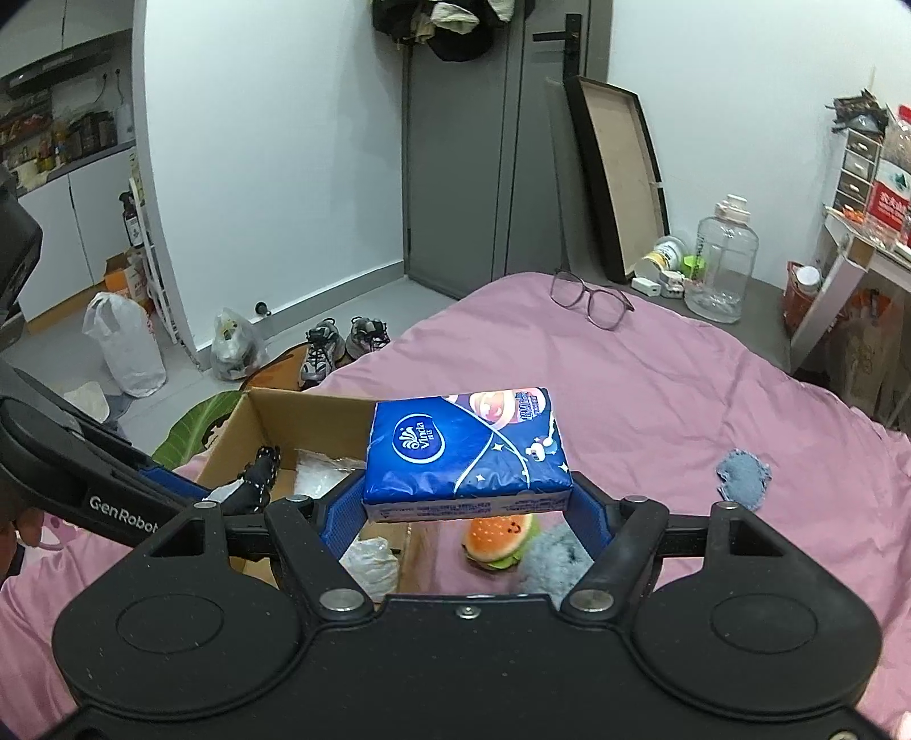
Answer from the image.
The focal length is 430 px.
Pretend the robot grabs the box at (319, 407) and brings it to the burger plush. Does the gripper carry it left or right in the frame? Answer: Right.
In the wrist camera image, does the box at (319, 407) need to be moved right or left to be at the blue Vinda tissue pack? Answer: Right.
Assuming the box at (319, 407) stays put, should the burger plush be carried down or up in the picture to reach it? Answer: Up.
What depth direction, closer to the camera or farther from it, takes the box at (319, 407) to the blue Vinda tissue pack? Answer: Closer.
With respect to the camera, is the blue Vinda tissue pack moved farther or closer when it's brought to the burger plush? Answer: Farther.
